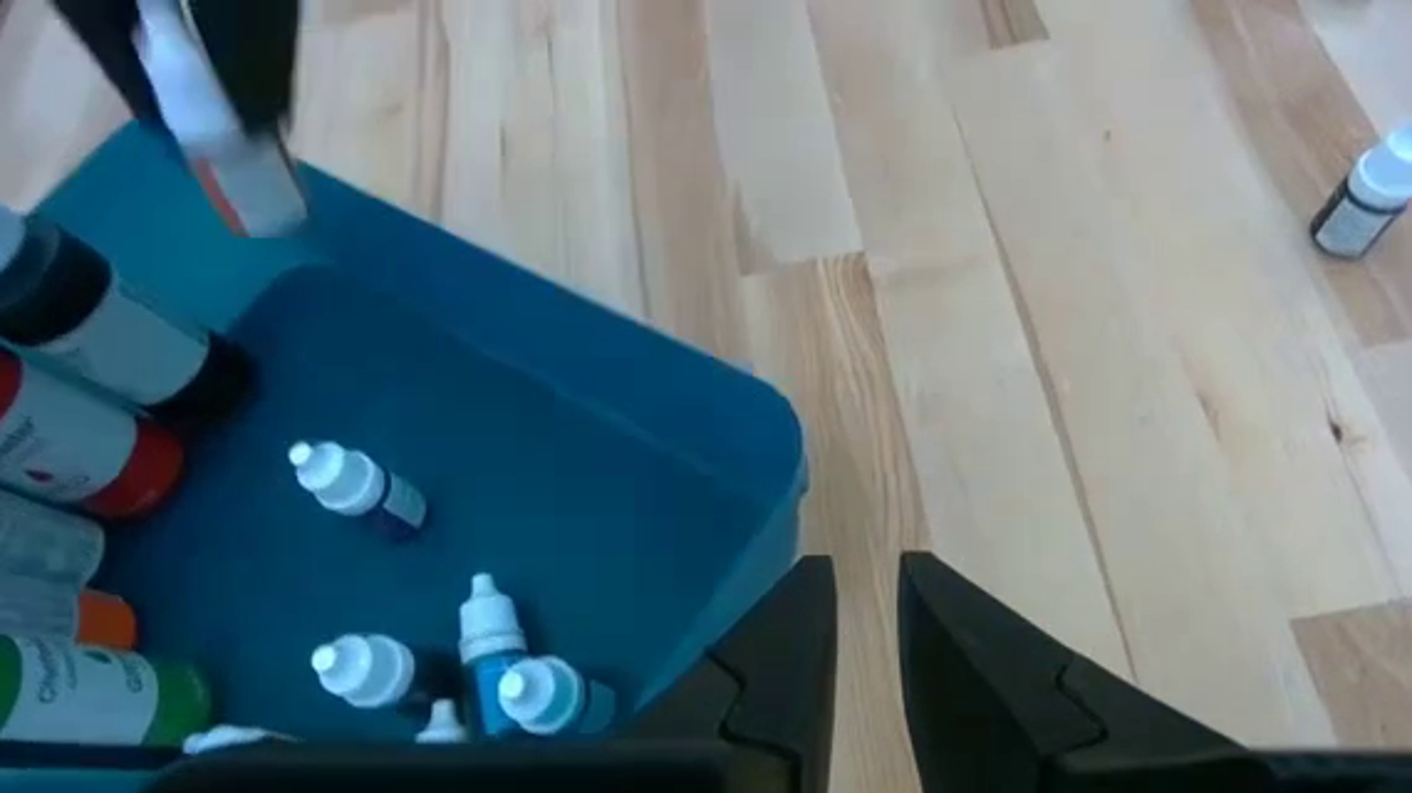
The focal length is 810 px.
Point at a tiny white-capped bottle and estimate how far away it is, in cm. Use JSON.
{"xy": [355, 486], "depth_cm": 22.4}
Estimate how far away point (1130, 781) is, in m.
0.047
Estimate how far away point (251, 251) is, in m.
0.292
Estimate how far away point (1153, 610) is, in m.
0.218
